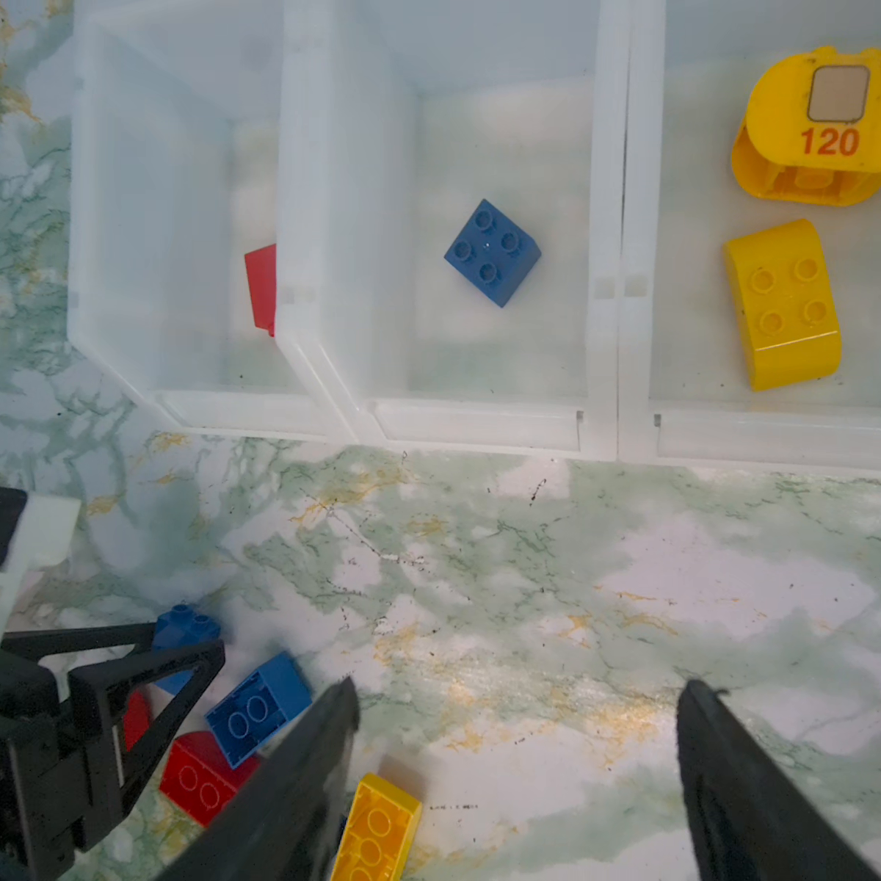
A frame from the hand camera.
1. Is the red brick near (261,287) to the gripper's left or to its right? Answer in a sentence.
Measured against the claw, the red brick near (261,287) lies left.
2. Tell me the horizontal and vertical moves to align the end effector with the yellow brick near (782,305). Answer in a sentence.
The sideways and vertical offset from the gripper's axis to the yellow brick near (782,305) is 11.0 cm to the right and 3.9 cm up.
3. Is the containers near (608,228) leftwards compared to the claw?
no
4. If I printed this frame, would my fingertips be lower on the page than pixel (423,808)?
No.
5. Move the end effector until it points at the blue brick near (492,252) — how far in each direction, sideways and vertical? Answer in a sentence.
To aim the arm at the blue brick near (492,252), jog it 0.6 cm to the left and 5.3 cm up.
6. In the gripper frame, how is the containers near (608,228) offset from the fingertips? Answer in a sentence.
Go 3.3 cm to the right, 7.0 cm up and 10.7 cm forward.
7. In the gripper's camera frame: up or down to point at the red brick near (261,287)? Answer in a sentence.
As shown by the wrist cam, the gripper reaches the red brick near (261,287) in aim by moving up.
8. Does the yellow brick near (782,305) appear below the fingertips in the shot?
No.
